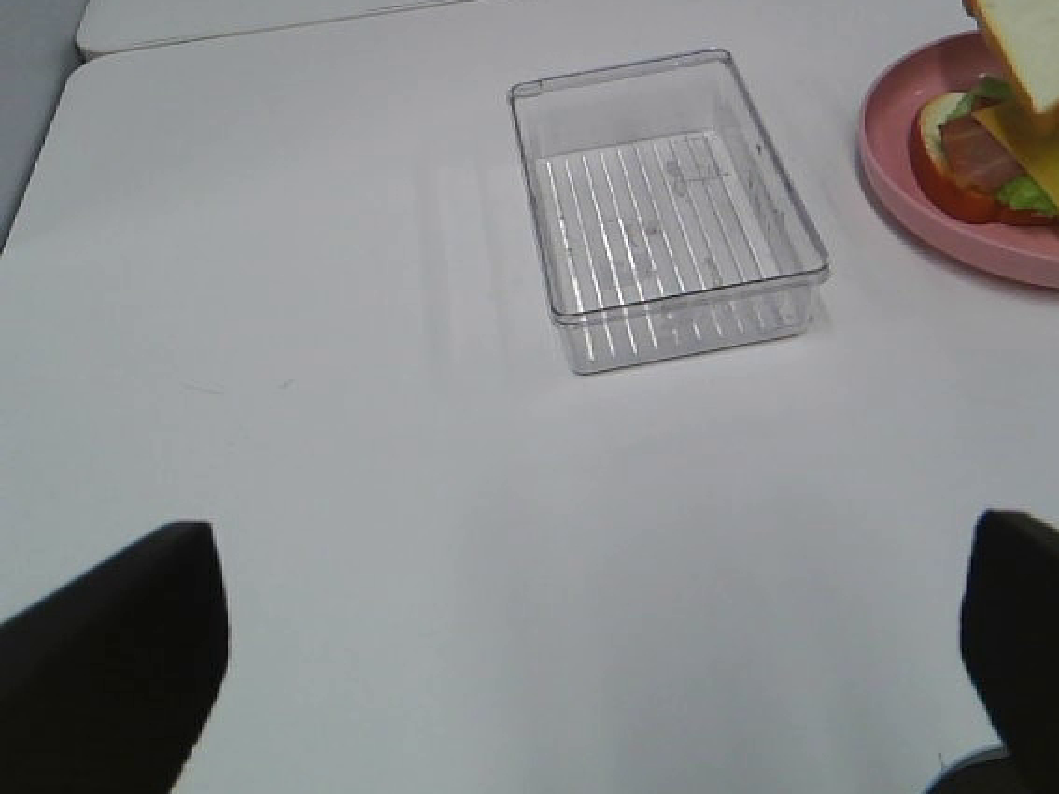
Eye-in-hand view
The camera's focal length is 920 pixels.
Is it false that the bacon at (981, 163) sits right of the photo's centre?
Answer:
no
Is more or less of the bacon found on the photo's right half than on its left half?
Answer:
more
